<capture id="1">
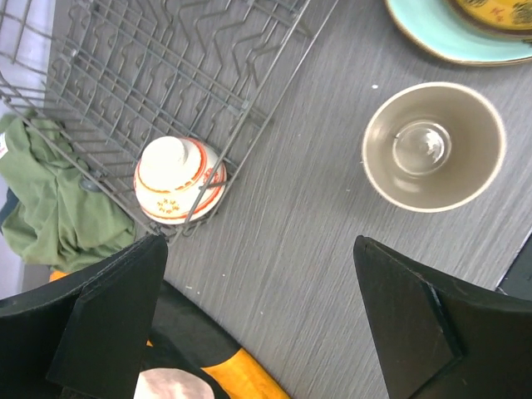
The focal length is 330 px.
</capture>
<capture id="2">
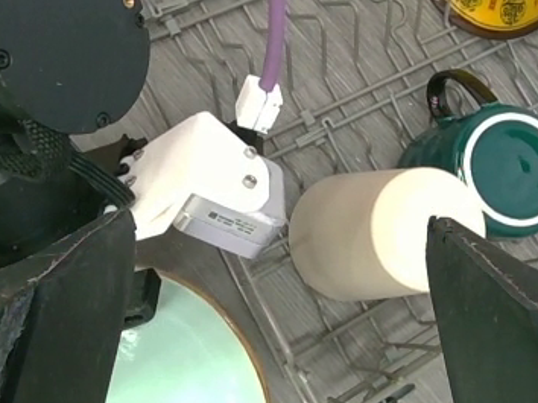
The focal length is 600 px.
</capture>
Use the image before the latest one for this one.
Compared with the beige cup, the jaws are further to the left in the image.
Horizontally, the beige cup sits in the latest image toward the right.
